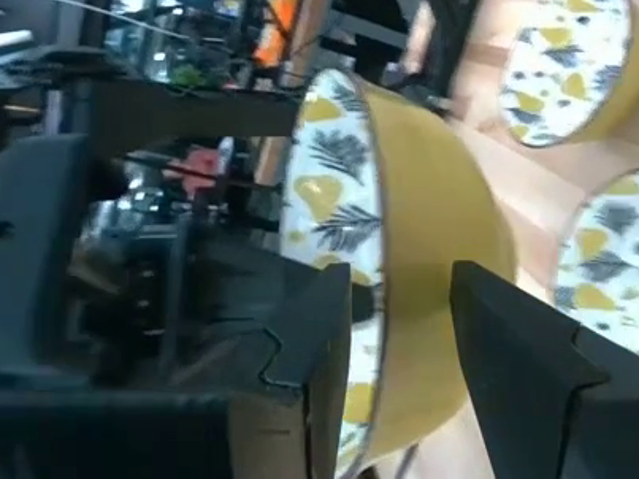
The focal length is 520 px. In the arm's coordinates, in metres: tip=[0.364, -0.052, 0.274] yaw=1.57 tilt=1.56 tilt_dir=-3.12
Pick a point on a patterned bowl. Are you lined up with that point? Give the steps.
Patterned bowl: pixel (579, 61)
Spot straight below the gripper: (406, 287)
Gap right in the image: about 0.060 m
Gap up in the image: about 0.308 m
Image right, in the arm's axes = (cos(yaw), sin(yaw)) = (cos(1.57), sin(1.57)) = (0.001, 1.000)
Image up, in the arm's axes = (-sin(yaw), cos(yaw)) = (-1.000, 0.001)
Move = gap right * image right + gap up * image up = 0.060 * (0.001, 1.000) + 0.308 * (-1.000, 0.001) = (-0.308, 0.060) m
Target = tip + move = (0.364, -0.052) + (-0.308, 0.060) = (0.056, 0.008) m
Distance to move = sqrt((-0.308)^2 + 0.060^2) = 0.314 m
Lined up (within 0.02 m)? 0.314 >= 0.02, so no
